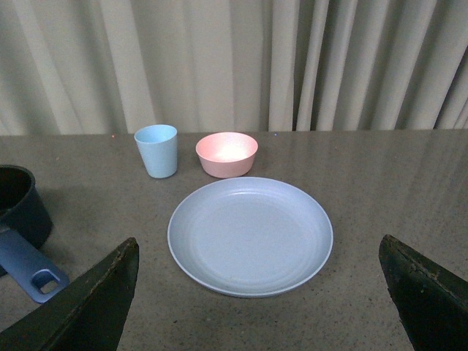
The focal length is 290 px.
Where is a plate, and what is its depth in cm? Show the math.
Location: (251, 237)
Edge pixels: (167, 237), (333, 237)
Apparent size = 333 − 167 = 166 px
Real size ≈ 21.6 cm
Depth = focal length × real size / apparent size = 290 × 21.6 / 166 = 37.7 cm
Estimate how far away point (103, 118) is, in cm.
71.2
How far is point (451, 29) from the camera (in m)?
0.582
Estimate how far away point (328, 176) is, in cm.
55.0
